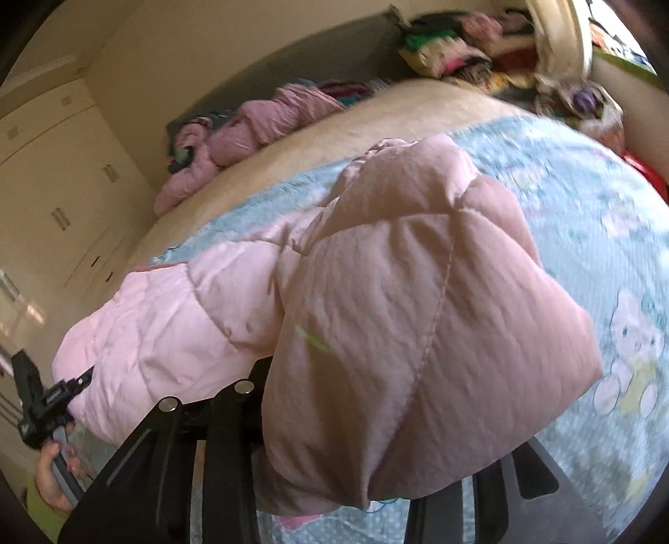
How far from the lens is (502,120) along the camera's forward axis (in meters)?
0.421

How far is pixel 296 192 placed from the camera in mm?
541

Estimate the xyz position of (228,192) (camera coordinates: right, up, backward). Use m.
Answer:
(-0.380, 0.304, -0.851)

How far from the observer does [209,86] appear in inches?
61.42

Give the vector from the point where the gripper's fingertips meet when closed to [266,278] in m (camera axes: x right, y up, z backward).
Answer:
(-0.047, 0.035, -0.047)

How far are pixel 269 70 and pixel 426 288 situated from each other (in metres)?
2.099

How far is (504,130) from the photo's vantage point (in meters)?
0.386

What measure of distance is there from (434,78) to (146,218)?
110.26 inches

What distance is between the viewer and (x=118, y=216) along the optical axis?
5.867 feet

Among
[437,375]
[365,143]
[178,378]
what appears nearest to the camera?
[437,375]

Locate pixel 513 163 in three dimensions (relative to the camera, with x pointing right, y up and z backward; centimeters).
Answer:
(28.4, 17.6, -30.1)

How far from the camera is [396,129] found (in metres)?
0.609

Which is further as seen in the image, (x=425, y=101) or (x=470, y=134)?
(x=425, y=101)

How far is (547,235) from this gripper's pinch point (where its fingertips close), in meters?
0.248

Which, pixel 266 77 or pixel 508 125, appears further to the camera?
pixel 266 77

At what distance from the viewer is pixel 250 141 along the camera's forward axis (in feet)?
3.968

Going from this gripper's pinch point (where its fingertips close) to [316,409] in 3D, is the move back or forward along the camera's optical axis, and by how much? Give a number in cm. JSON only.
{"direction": "back", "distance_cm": 6.8}

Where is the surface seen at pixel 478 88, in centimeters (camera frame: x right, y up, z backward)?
(79.3, 101.5, -93.6)

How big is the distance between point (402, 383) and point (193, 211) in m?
1.146

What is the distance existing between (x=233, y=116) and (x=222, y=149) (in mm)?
294

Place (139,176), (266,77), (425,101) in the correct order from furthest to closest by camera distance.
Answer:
1. (139,176)
2. (266,77)
3. (425,101)

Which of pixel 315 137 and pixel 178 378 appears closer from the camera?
pixel 178 378

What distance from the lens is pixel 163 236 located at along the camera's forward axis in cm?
97.8

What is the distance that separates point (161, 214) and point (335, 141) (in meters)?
1.283

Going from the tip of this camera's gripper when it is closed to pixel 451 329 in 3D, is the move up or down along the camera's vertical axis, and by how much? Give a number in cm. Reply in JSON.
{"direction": "up", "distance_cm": 2.4}

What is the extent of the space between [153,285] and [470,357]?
32.0 cm

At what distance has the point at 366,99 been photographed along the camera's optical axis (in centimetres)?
112.7
